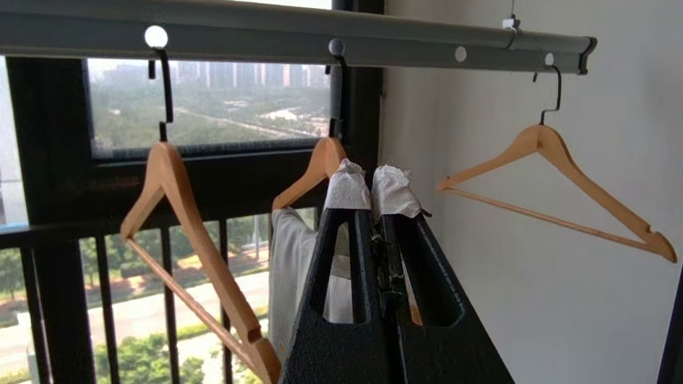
As far as I can tell, the spot at column 306, row 142 is 1168 millimetres from the camera.
The spot at column 367, row 87 lies at roughly 1185 millimetres from the camera.
As far as I can tell, the spot at column 69, row 372 is 990 millimetres from the camera.
As far as I can tell, the spot at column 196, row 101 is 1008 millimetres from the camera.
The spot at column 272, row 175 lies at roughly 1127 millimetres from the camera.
